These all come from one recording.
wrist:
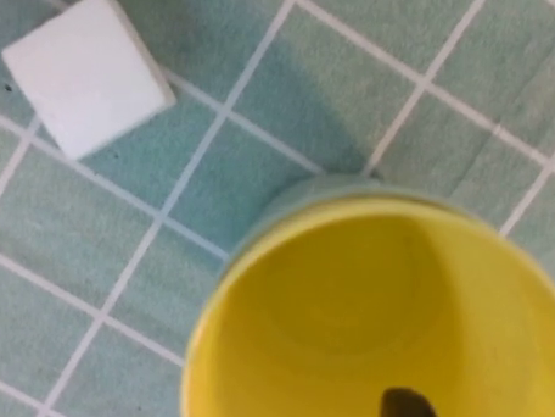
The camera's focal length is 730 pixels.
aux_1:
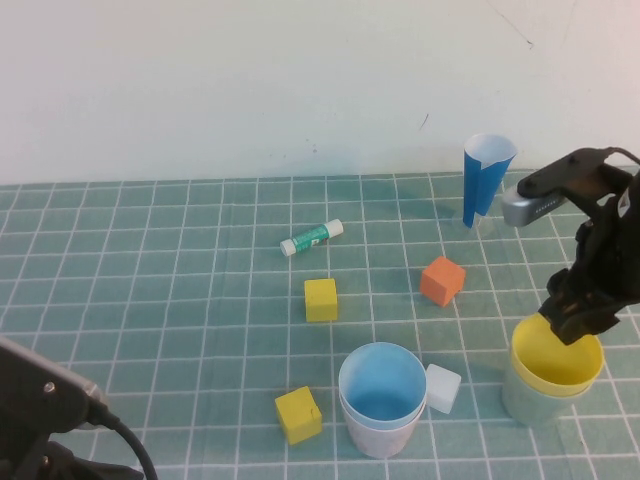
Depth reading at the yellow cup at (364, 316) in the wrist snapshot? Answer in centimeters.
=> 23.3 cm
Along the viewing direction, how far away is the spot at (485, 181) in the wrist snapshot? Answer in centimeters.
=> 22.3 cm
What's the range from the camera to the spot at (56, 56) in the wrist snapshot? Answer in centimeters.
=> 19.8 cm
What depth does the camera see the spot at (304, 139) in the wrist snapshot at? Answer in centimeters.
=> 22.7 cm
